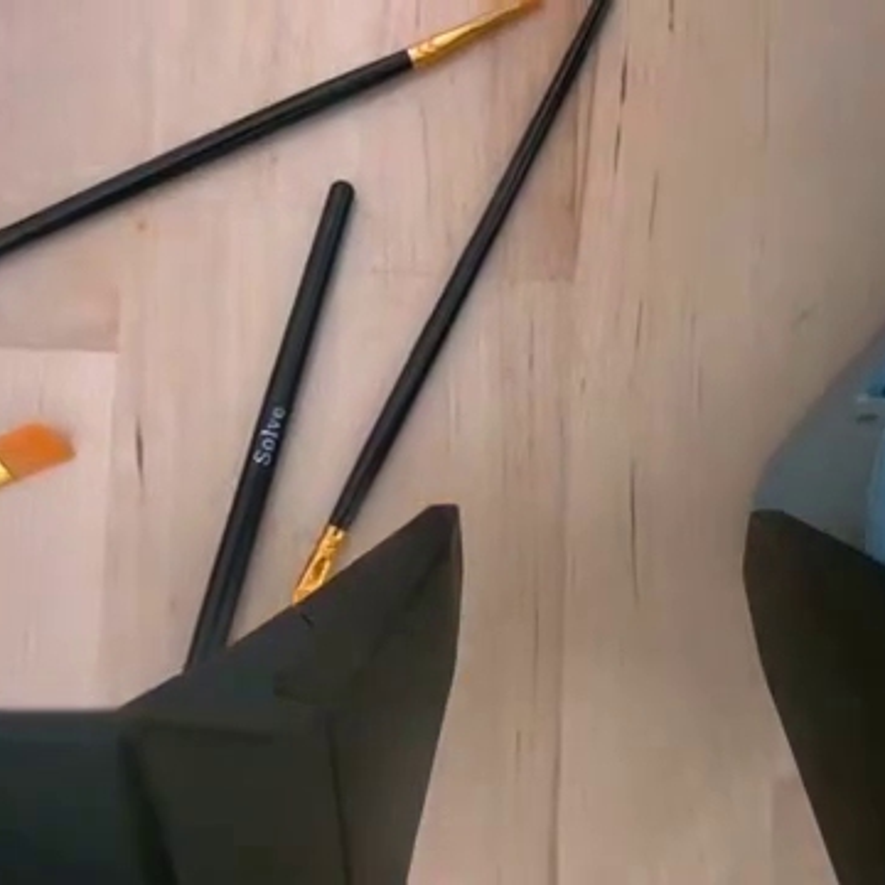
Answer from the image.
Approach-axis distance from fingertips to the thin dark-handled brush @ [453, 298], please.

Roughly 0.071 meters.

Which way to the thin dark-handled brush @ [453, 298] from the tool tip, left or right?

Should be left.

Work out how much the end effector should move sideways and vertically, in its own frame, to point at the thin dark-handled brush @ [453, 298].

Go 0.029 meters to the left and 0.026 meters up.

